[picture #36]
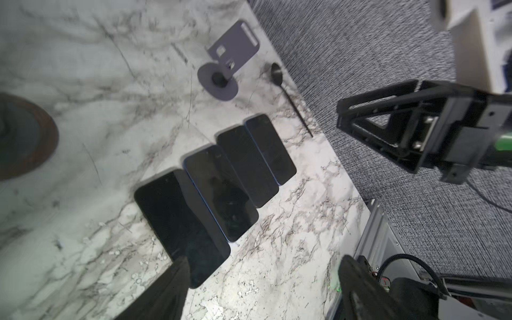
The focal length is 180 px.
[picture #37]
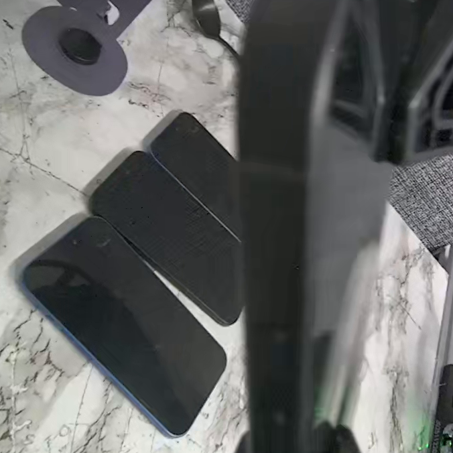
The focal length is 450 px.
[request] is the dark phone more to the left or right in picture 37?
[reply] left
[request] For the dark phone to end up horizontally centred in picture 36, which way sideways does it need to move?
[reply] right
